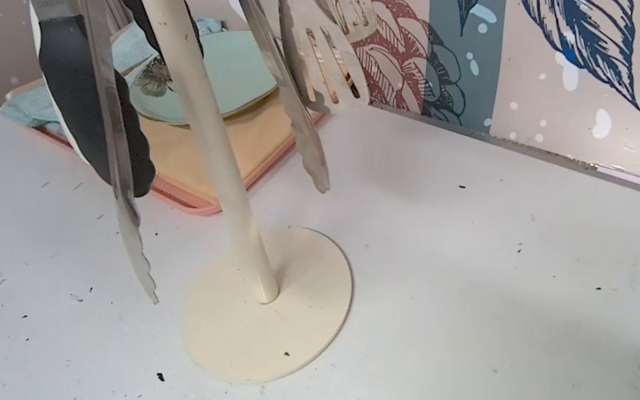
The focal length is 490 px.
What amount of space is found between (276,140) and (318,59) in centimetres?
27.1

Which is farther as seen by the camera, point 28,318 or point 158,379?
point 28,318

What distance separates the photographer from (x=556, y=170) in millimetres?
453

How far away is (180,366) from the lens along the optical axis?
0.39 m

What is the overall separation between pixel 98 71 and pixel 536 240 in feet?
1.13

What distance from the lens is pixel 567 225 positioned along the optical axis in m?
0.41

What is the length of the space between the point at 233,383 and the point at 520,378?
0.680ft

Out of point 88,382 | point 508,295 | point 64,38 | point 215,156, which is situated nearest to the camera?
point 64,38

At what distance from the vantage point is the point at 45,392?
1.317 feet

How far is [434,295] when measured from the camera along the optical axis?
1.272 ft

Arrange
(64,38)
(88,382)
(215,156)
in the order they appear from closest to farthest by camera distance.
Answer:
1. (64,38)
2. (215,156)
3. (88,382)

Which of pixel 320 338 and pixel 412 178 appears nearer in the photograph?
pixel 320 338

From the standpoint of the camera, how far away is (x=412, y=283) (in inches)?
15.70

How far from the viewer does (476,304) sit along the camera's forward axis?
373mm

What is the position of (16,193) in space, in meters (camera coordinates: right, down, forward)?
(-0.319, -0.008, 0.574)

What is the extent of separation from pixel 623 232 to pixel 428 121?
0.841 feet

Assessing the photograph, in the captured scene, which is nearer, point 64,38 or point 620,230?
point 64,38

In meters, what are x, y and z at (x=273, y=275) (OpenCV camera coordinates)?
(-0.034, 0.056, 0.402)

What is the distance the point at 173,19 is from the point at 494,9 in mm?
343

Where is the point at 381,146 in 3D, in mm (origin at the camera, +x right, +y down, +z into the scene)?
(70, -54, 521)

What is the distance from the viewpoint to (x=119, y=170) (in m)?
0.26

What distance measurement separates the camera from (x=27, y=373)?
1.363 ft

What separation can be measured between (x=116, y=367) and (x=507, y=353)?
0.30 m
